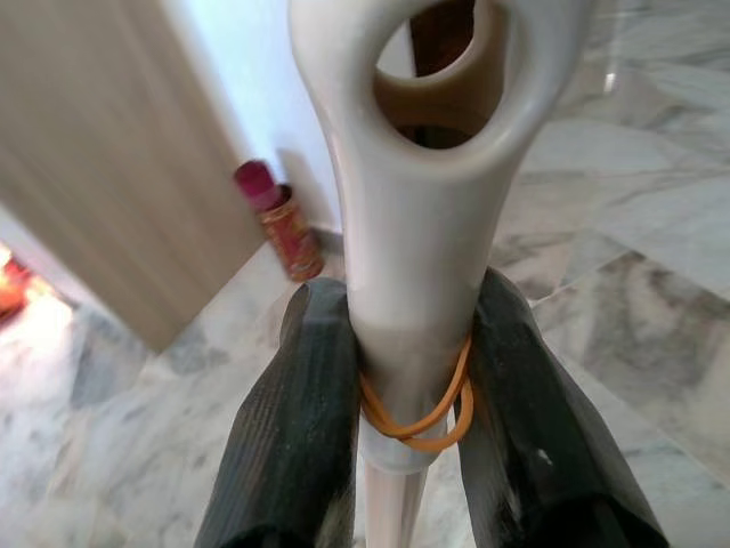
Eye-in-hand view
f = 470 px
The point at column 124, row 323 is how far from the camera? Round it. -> 101 cm
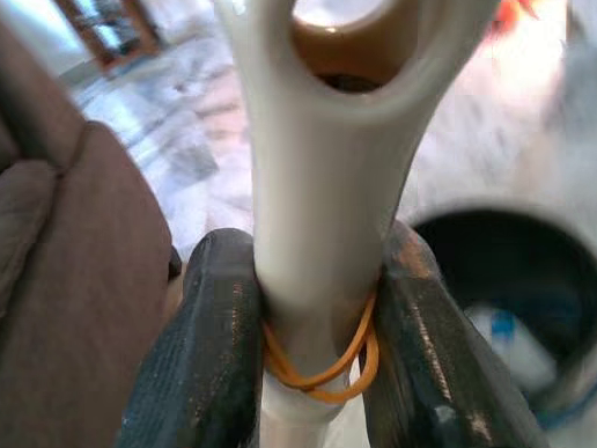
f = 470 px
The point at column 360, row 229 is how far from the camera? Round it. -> 7 cm
